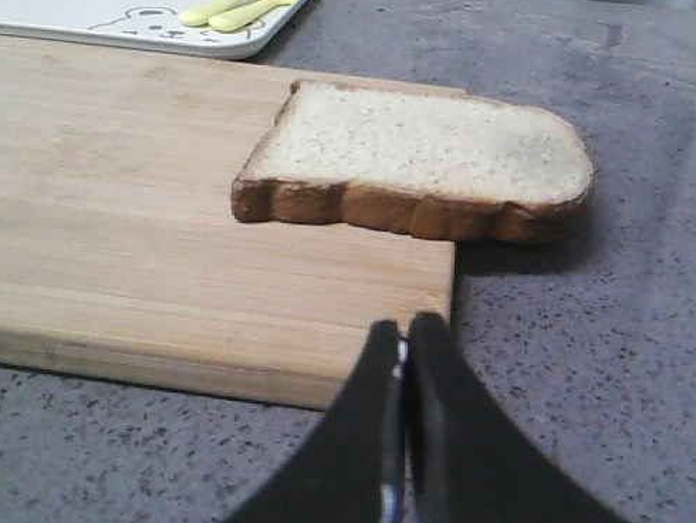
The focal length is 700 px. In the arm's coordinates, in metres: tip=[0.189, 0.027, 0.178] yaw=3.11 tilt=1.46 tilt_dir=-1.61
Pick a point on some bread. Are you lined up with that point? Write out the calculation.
Bread: at (419, 158)
Going straight down, the gripper lands: below the image
Gap right in the image ≈ 0.006 m
Gap up in the image ≈ 0.169 m
Image right, in the arm's axes = (cos(yaw), sin(yaw)) = (cos(3.11), sin(3.11)) = (-1.000, 0.032)
Image up, in the arm's axes = (-sin(yaw), cos(yaw)) = (-0.032, -1.000)
Move = gap right · image right + gap up · image up = 0.006 · (-1.000, 0.032) + 0.169 · (-0.032, -1.000) = (-0.011, -0.169) m
Goal = tip + move = (0.189, 0.027) + (-0.011, -0.169) = (0.178, -0.142) m
Distance to move = √((-0.011)² + (-0.169)²) = 0.169 m
Lined up (within 0.02 m)? 0.169 ≥ 0.02, so no
